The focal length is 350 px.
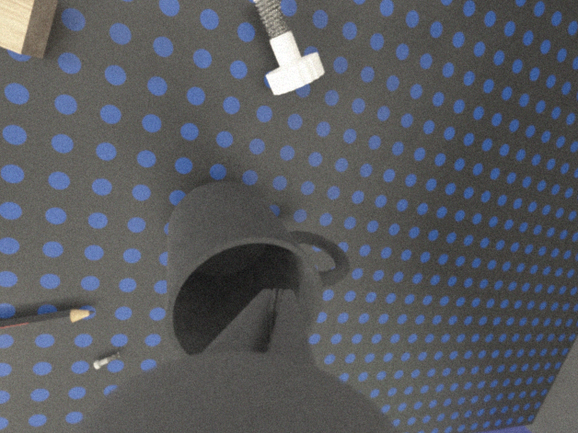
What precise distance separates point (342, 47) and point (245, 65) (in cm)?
7.7

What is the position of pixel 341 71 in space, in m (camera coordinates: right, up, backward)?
(0.042, 0.114, -0.267)

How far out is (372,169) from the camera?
30.5 centimetres

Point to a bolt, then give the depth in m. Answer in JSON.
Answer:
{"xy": [285, 50], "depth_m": 0.224}

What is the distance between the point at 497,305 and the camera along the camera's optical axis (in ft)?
1.40

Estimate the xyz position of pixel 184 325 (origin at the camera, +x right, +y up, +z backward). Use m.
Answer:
(-0.059, -0.062, -0.201)

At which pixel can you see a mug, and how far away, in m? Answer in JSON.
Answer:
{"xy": [236, 267], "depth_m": 0.293}

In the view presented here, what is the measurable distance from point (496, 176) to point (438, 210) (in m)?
0.07

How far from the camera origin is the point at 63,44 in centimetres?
21.1

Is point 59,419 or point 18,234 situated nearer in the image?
point 18,234

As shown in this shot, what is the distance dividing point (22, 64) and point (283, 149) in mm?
170

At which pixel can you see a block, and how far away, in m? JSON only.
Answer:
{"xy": [8, 9], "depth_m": 0.173}

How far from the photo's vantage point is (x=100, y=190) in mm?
245

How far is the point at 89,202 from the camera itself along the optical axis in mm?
246

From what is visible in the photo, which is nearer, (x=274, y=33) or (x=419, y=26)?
(x=274, y=33)

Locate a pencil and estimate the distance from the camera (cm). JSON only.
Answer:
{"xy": [26, 323], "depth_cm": 25.2}

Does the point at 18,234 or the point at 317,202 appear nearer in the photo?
the point at 18,234

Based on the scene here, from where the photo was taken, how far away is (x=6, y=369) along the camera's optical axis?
0.27m

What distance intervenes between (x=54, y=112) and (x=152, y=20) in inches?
3.32

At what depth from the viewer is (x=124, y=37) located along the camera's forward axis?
21.9 centimetres

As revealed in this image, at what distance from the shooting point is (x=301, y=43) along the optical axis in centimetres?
25.1
